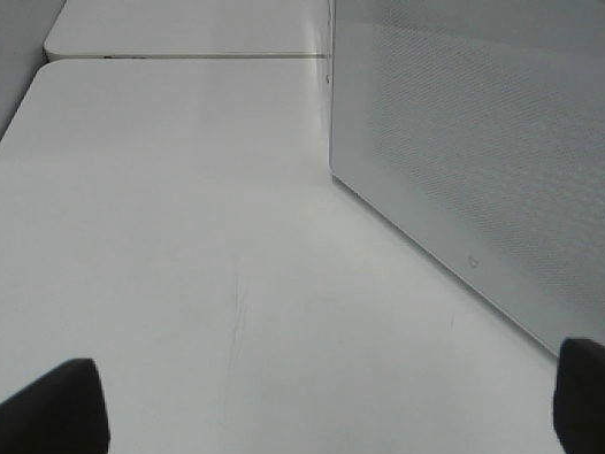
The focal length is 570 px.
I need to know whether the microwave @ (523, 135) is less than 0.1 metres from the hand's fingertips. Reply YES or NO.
NO
